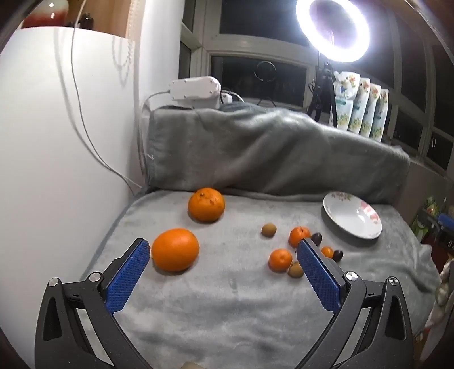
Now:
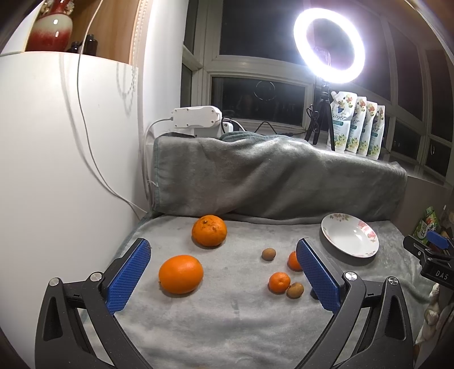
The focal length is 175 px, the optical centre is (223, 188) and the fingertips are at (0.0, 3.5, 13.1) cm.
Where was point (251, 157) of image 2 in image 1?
[251, 128]
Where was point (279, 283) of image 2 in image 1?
[281, 261]
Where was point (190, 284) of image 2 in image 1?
[185, 260]
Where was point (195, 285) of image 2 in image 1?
[190, 261]
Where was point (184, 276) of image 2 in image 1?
[179, 251]
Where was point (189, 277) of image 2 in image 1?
[184, 253]
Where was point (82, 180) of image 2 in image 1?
[75, 151]
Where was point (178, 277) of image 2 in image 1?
[172, 252]
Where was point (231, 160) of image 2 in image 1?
[230, 131]
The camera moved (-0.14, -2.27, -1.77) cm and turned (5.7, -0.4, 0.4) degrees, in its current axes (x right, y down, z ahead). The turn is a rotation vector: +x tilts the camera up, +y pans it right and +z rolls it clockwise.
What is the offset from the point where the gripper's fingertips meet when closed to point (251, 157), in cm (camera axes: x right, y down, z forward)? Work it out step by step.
In image 1: (251, 128)
Lens distortion: too large to triangulate
Depth by eye ≈ 36.9 cm
Right of the camera ≈ 5.9 cm
Down from the camera ≈ -6.7 cm
Offset = (right, down, depth) - fingertips = (5.9, -6.7, 36.9) - (0.0, 3.5, 13.1) = (5.9, -10.2, 23.8) cm
Would closing now pinch that exact spot? no
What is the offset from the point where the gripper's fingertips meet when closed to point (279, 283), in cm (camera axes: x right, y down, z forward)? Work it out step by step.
In image 1: (281, 261)
Lens distortion: too large to triangulate
Depth by eye ≈ 24.6 cm
Right of the camera ≈ 9.2 cm
Down from the camera ≈ 15.6 cm
Offset = (right, down, depth) - fingertips = (9.2, 15.6, 24.6) - (0.0, 3.5, 13.1) = (9.2, 12.1, 11.5) cm
Would closing now pinch that exact spot? no
